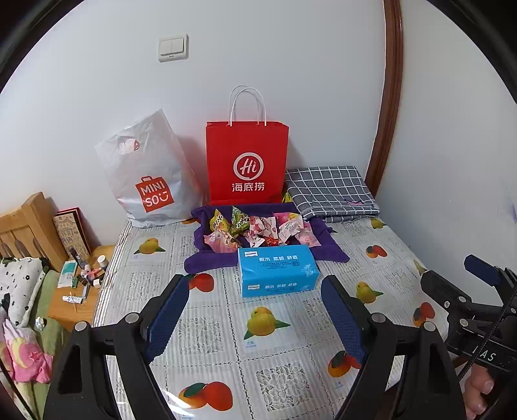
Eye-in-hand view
**What's the depth of the fruit-print cover seen at (264, 348) in this frame? In cm, please. Digits only.**
29.0

**Between the red paper bag seen at (247, 161) and the purple cloth seen at (206, 263), which is further from where the shot was taken?**
red paper bag

**What's the actual width across the blue tissue pack seen at (277, 270)? In cm, please. Digits only.**
9.9

**quick check: the folded grey checked cloth seen at (332, 190) or the white MINISO plastic bag seen at (145, 174) closer to cam?**
white MINISO plastic bag

